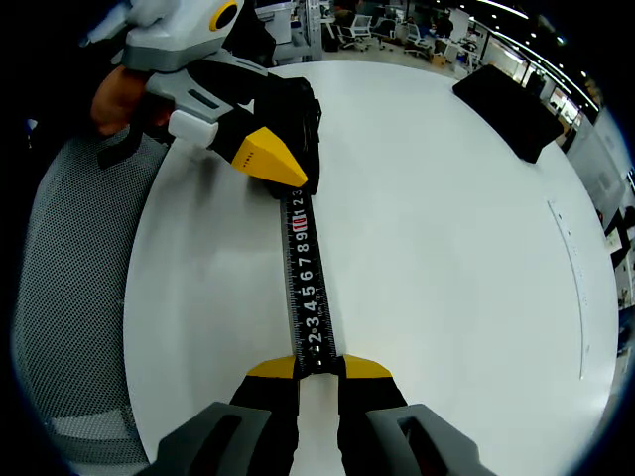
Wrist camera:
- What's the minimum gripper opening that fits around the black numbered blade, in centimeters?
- 2.1 centimeters.
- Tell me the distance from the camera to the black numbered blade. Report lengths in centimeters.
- 11.1 centimeters.
